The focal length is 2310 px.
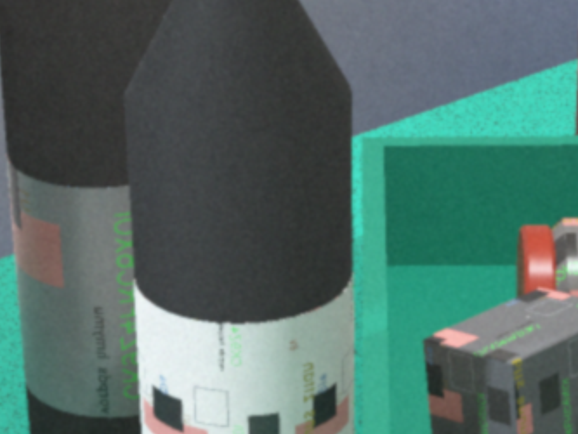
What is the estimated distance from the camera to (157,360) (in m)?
0.91

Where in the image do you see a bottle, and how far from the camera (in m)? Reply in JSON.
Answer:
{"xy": [243, 297], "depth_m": 0.883}

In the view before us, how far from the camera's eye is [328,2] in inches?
63.22

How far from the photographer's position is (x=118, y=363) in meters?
1.04

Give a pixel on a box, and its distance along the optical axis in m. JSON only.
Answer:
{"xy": [530, 386], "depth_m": 0.947}

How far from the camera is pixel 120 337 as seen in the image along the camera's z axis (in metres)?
1.03

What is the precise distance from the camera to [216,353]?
0.90m
